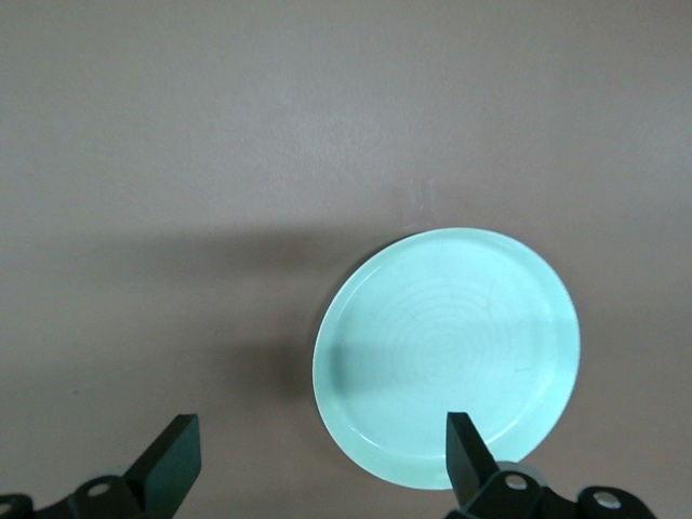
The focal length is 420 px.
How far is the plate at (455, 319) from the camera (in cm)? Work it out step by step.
Physical span ≈ 18.4 cm
Edge pixels: (318, 405), (573, 306)
Span in pixels = sqrt((573 - 318)^2 + (405 - 306)^2) = 274 px
Depth = focal length * physical span / span in pixels = 420 * 18.4 / 274 = 28.2 cm
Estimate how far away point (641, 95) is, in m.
0.280
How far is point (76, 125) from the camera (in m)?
0.239
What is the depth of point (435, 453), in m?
0.304
